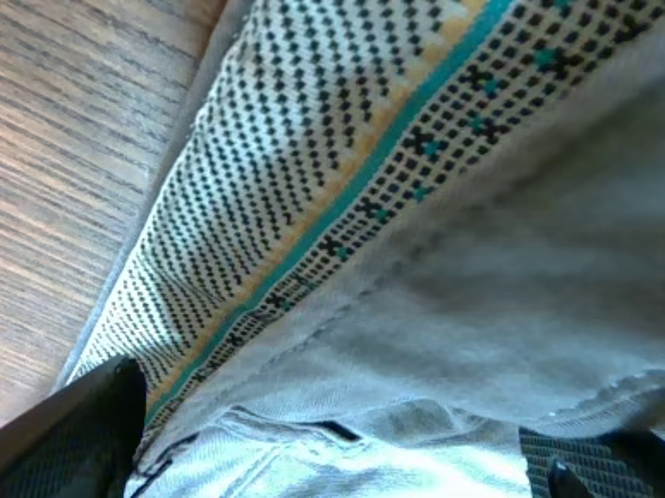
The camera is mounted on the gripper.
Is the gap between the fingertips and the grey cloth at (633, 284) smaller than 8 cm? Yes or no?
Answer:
Yes.
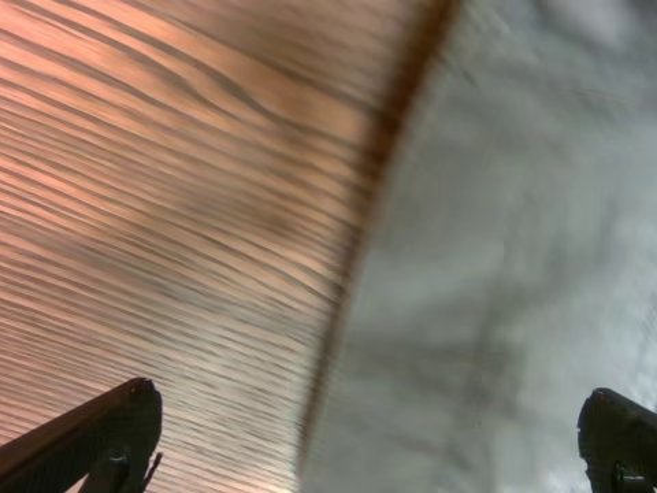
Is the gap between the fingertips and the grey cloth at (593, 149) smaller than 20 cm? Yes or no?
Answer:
Yes.
